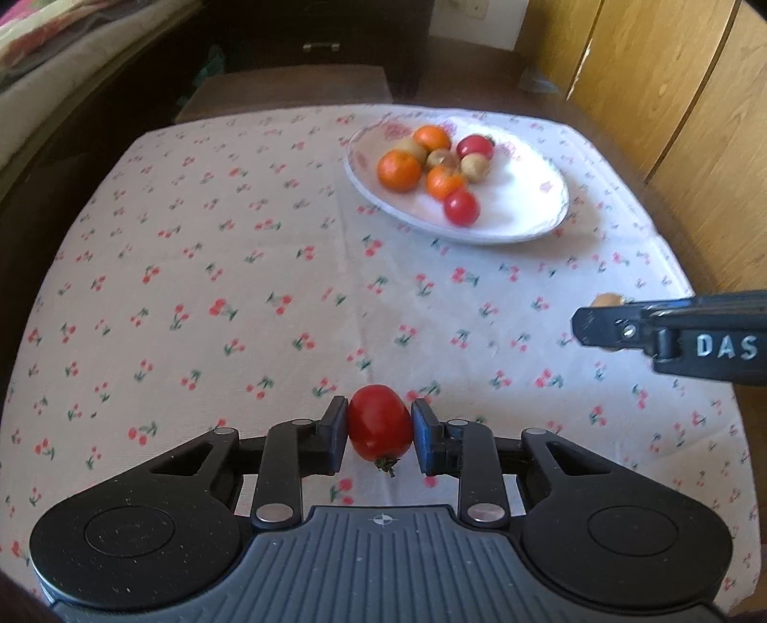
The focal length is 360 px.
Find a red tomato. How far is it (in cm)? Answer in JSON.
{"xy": [378, 415], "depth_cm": 14.0}
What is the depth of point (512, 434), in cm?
18.6
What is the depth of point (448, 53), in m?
1.044
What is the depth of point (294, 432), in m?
0.098
